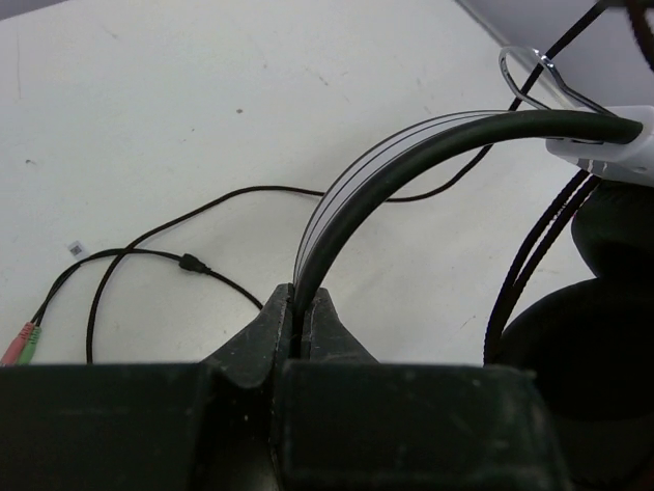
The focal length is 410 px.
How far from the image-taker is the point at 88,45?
1.418ft

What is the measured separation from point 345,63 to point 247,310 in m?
0.33

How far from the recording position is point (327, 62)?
0.50m

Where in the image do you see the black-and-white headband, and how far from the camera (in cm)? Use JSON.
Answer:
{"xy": [410, 154], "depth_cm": 10.7}

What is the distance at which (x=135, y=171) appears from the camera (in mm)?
391

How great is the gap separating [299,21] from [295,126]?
0.16 m

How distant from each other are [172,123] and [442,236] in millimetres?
310

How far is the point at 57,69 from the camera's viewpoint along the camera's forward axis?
16.27 inches

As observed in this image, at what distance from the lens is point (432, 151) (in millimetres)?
106

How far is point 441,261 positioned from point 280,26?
348mm

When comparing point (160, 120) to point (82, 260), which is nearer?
point (82, 260)

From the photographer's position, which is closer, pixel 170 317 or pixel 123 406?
pixel 123 406

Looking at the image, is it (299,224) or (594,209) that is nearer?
(594,209)

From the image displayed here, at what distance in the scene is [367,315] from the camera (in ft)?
1.28

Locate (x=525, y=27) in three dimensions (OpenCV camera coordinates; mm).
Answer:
(298, -325, 612)

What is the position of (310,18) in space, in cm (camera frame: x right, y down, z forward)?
(-2.1, -29.2, 52.4)

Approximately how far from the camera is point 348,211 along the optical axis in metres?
0.11

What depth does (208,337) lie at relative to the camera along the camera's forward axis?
1.151 feet
